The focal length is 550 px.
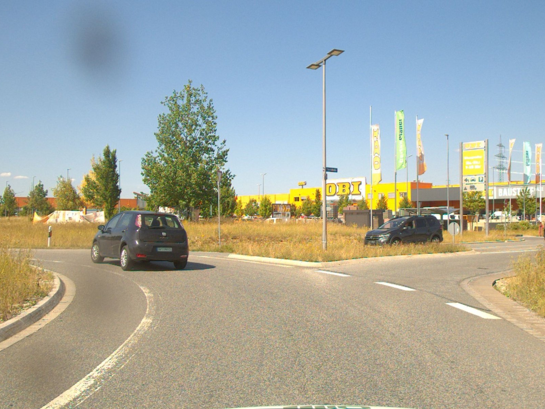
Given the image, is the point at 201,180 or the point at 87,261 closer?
the point at 87,261

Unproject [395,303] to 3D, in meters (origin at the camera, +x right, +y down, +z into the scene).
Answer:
(2.03, 1.56, 8.99)

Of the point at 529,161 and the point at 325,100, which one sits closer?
the point at 325,100

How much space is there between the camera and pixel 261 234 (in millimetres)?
31145

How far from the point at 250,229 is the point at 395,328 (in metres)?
24.4

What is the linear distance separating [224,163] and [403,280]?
30141mm

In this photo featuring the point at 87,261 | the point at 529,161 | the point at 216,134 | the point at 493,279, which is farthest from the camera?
the point at 529,161

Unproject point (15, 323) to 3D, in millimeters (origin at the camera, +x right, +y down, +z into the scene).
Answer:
(-3119, 1383, 6837)

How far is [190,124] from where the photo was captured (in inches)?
1624

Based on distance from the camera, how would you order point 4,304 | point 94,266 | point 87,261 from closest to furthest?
1. point 4,304
2. point 94,266
3. point 87,261

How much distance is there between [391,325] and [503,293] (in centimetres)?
415

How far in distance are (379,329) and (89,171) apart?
2404 inches

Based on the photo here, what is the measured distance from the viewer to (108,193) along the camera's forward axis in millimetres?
47336

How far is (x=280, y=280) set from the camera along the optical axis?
1215 cm

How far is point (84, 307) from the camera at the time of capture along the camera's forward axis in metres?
8.49

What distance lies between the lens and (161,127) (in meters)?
42.0

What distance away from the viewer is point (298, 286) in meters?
11.0

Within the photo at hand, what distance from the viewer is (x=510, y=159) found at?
5823 cm

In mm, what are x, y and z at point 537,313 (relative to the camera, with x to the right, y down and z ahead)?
(4090, 1606, 8333)

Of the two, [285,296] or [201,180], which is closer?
[285,296]

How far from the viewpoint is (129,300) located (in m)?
9.21

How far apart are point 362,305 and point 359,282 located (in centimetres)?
319

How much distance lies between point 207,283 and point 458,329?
581 cm
